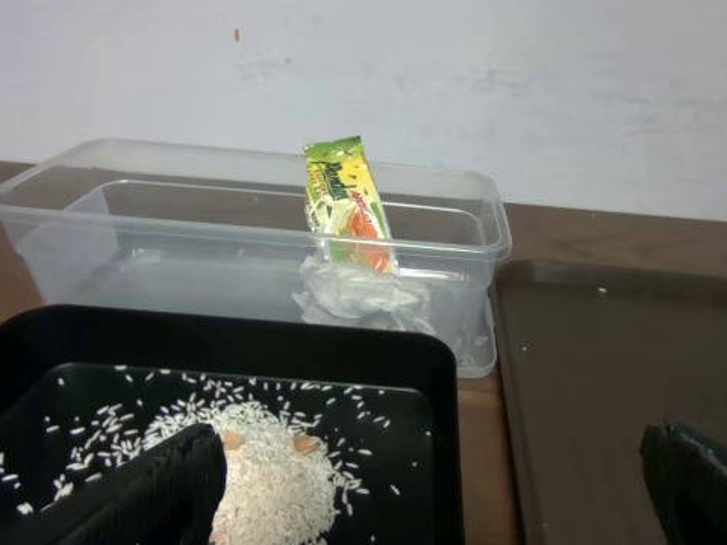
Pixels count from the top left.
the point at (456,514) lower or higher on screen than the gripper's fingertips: lower
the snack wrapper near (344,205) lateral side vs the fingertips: left
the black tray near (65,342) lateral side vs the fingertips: left
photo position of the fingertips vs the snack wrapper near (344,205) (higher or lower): lower
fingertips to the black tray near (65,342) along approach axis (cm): 18.9
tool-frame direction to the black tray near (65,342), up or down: down
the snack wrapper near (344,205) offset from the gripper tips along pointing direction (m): 0.273
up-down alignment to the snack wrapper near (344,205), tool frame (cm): 4.1 down
